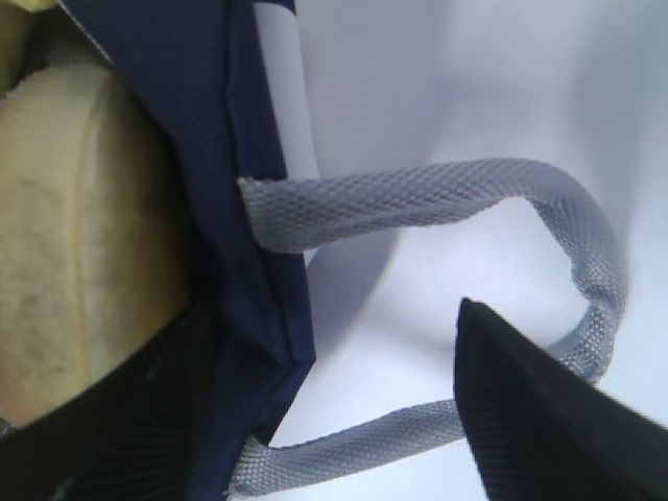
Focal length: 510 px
Query: Has point [552, 449] got more than 4 cm of space between it and the camera?
Result: Yep
Query: Is point [330, 52] nearer to the camera than point [63, 105], or the other way round? Tell me briefly.
Result: Point [63, 105] is closer to the camera.
Query: For this image, determine the depth of point [518, 50]. Tell me briefly.
Result: Roughly 18.3 cm from the viewpoint.
Query: What's the length of the vector from point [330, 52] to point [124, 379]? Tell me briefly.
Result: Just about 16.2 cm.
Query: How far is point [124, 379] from where the picture was taken? Tell me briefly.
Result: 8.5 cm or so.
Query: What distance separates point [552, 449] from point [63, 105]? Tell me briefly.
Result: Just about 13.1 cm.
Query: how far away is point [348, 49] from the camera in this shot
Tell me briefly.
Result: Point [348, 49] sits about 20.7 cm away.
Query: Camera-to-point [539, 247] range? Tell me briefly.
Result: Roughly 19.1 cm from the viewpoint.
